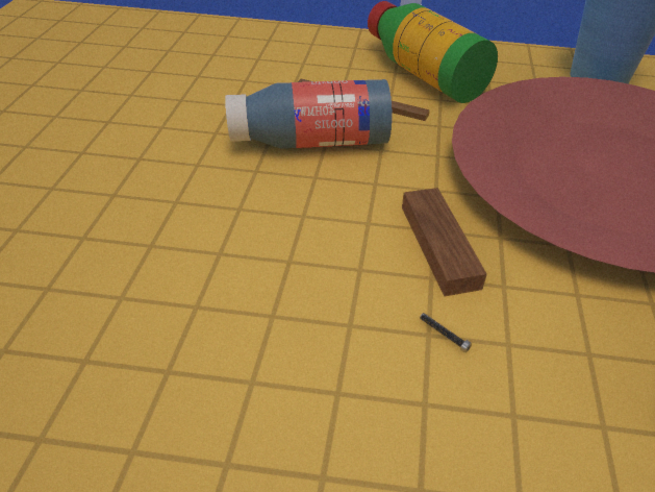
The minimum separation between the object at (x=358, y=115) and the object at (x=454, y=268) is 2in.
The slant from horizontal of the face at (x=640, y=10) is 84 degrees.
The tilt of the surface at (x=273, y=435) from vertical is 90 degrees.
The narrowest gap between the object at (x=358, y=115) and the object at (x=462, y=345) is 6in.
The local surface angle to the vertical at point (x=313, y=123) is 15 degrees.
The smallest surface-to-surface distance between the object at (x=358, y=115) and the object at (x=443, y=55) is 2in.
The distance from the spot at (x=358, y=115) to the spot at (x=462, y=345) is 7in.
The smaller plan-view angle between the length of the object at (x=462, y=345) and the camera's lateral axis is 46 degrees.
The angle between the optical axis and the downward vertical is 47 degrees.
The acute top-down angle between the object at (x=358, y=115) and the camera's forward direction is 84 degrees.
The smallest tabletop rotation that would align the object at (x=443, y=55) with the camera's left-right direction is 56 degrees.
